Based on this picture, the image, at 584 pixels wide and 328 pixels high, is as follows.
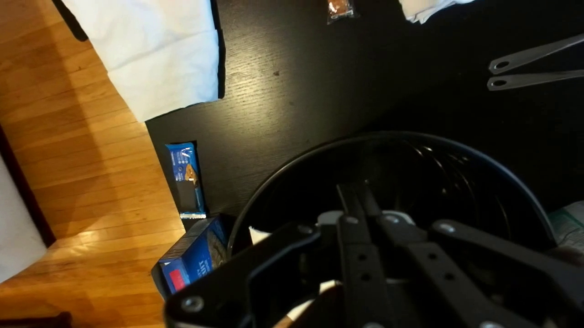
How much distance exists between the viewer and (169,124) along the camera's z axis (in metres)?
0.573

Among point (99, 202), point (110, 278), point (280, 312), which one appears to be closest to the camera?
point (280, 312)

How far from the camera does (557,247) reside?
252 mm

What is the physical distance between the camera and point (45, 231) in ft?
5.449

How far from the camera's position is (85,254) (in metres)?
1.708

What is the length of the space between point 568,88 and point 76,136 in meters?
1.688

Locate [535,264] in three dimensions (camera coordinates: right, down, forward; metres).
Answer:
(0.072, 0.029, 0.100)

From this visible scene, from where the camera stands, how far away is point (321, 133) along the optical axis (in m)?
0.540

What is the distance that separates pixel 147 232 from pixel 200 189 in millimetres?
1166

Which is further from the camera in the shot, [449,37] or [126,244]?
[126,244]

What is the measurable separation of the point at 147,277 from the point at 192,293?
1.834 metres

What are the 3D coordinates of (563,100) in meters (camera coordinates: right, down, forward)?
(0.377, -0.092, 0.470)

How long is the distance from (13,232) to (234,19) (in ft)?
5.257

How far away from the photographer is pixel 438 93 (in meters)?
0.492

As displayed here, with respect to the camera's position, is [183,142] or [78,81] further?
[78,81]

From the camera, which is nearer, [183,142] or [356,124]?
[356,124]

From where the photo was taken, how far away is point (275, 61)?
0.513 m

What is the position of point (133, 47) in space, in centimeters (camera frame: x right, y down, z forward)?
(-24.4, -18.1, 51.0)

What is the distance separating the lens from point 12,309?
1949 mm

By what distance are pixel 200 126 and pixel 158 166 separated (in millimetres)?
1007

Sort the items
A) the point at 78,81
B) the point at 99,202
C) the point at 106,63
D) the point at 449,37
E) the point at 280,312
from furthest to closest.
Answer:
the point at 99,202 > the point at 78,81 > the point at 106,63 > the point at 449,37 > the point at 280,312

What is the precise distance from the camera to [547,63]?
1.503ft

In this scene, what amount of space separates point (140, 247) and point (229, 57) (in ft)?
4.621
